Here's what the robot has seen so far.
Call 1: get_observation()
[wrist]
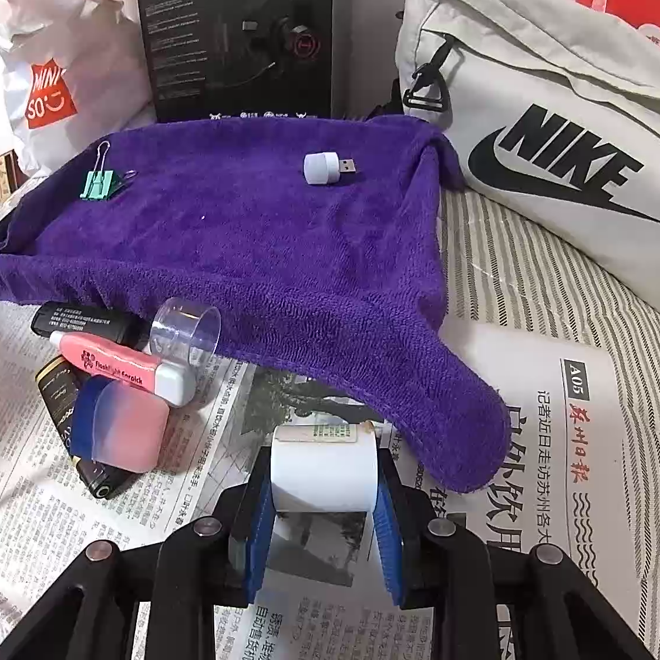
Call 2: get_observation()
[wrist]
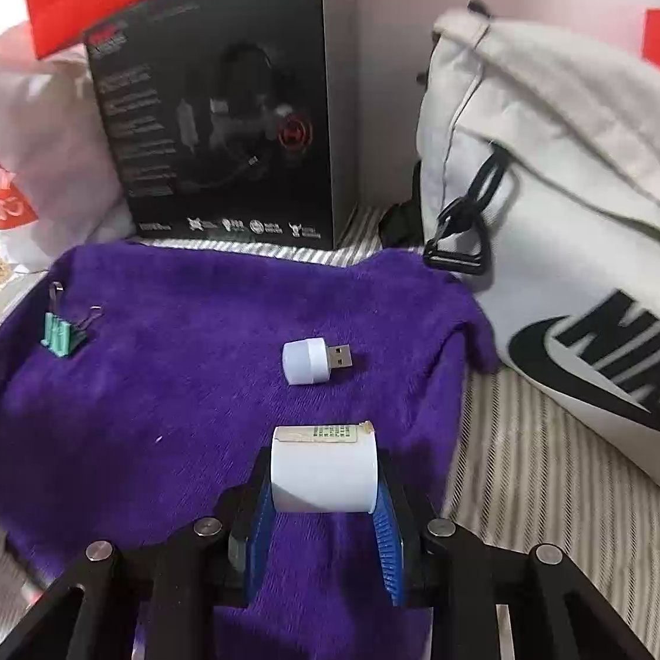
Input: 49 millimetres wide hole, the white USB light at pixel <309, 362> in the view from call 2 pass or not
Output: yes
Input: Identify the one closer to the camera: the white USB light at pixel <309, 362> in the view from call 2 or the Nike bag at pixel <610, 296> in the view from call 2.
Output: the Nike bag
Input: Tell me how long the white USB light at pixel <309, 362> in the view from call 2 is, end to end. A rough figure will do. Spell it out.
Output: thirty-seven millimetres
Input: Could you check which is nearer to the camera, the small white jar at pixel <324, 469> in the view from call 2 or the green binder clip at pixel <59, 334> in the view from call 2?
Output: the small white jar
